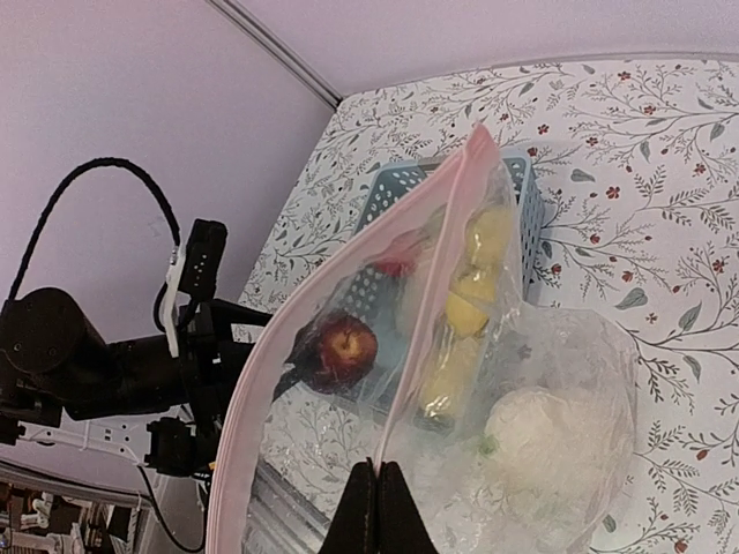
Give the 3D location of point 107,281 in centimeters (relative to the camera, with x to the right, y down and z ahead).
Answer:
(-47.8, 1.2, 60.6)

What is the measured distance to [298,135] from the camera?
0.85 meters

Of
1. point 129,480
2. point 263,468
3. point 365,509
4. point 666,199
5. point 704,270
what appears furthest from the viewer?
point 129,480

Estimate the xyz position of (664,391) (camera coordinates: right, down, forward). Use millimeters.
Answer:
(256, 102, 267)

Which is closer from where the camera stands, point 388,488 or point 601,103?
point 388,488

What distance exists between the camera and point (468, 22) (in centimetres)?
52.2

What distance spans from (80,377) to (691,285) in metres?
0.49

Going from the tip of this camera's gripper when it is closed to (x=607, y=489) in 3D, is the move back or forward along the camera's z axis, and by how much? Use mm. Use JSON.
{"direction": "forward", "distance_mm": 162}

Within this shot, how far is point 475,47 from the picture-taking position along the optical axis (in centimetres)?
56.7

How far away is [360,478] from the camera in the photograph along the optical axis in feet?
0.27

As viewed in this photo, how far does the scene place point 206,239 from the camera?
244mm

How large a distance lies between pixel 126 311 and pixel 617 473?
2.535ft

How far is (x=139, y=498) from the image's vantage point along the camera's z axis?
662mm

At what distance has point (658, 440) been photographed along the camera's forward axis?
0.25 meters

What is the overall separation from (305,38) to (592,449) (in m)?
0.83

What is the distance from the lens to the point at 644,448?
0.846 ft

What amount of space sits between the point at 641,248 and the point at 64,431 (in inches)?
28.07

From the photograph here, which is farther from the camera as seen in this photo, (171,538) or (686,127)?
(171,538)

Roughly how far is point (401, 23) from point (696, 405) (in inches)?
26.70

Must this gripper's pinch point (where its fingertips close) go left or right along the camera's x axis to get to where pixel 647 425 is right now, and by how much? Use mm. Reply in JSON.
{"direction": "right", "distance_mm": 237}

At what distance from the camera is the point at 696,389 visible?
247mm

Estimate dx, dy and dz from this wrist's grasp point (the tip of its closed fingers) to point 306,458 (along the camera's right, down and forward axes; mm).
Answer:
(-88, 195, 393)

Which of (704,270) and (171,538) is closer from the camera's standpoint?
(704,270)

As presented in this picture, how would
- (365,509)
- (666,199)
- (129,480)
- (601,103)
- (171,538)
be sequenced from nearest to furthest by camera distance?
(365,509)
(666,199)
(601,103)
(171,538)
(129,480)

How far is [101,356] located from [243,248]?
602mm

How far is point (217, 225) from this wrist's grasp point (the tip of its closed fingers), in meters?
0.20

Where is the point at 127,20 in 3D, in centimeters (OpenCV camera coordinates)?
(-45.5, -47.5, 52.9)
